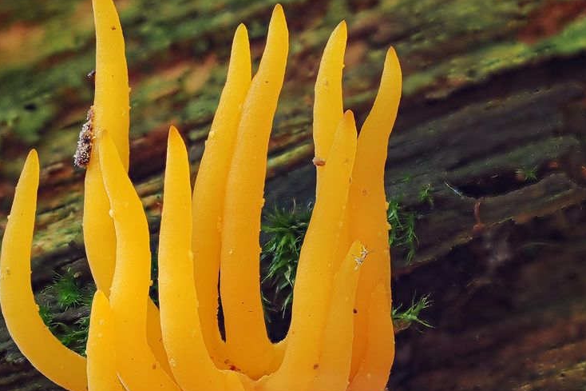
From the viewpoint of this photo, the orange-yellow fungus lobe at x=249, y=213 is 6.9 centimeters away.
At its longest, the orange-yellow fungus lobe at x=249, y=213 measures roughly 2.4 centimeters.
